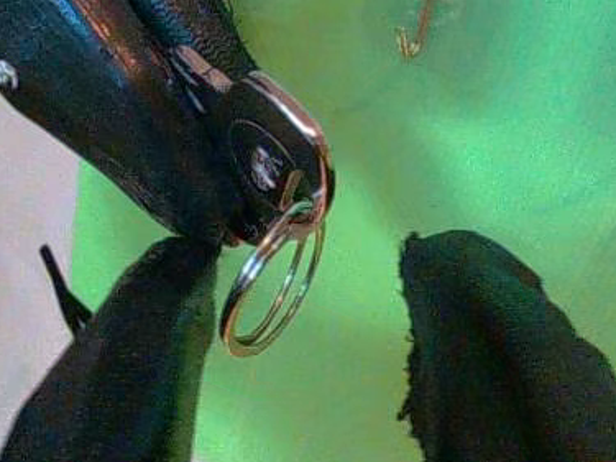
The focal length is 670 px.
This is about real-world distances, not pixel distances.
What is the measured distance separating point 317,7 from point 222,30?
7.25 inches

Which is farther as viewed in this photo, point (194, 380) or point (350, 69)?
point (350, 69)

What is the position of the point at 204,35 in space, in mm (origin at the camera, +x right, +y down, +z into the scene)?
(-14, -26, 84)

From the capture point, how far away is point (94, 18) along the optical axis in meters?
0.077

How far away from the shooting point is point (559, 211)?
0.231m

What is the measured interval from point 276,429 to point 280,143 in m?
0.295

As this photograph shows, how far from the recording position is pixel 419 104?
0.248 m

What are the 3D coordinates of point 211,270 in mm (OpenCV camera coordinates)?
(-15, 6, 99)

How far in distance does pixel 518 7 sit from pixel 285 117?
16.8cm

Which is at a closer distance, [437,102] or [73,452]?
[73,452]

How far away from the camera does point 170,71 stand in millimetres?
83

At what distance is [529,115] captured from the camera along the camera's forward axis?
22.6 cm

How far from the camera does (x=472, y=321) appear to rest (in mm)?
80

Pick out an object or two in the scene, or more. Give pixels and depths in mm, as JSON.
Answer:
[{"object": "key", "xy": [260, 153], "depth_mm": 83}]

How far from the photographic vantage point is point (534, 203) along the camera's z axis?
23.4cm

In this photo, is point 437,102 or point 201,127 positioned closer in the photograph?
point 201,127

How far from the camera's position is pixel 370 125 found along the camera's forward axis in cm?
26.2
